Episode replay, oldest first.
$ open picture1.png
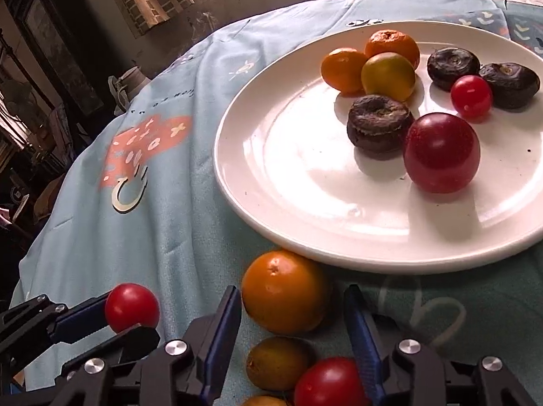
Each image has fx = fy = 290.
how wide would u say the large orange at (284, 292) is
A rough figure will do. 4 centimetres
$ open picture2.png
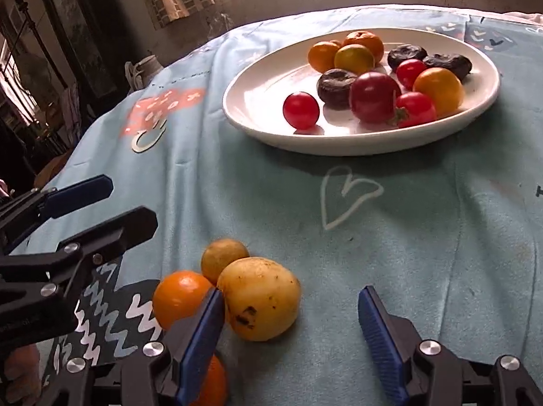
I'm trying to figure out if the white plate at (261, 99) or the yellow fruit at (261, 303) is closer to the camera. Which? the yellow fruit
